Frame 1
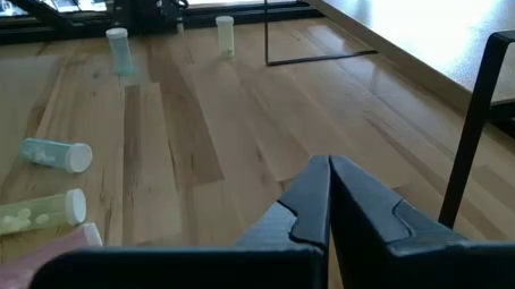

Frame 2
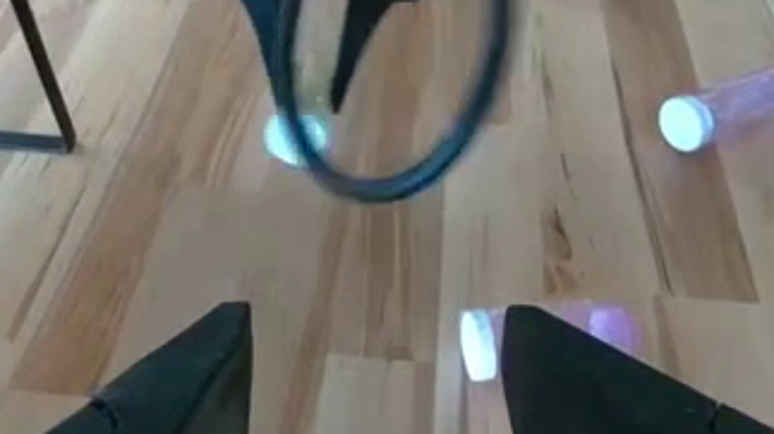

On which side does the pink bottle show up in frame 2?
Right
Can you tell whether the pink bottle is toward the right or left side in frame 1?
Left
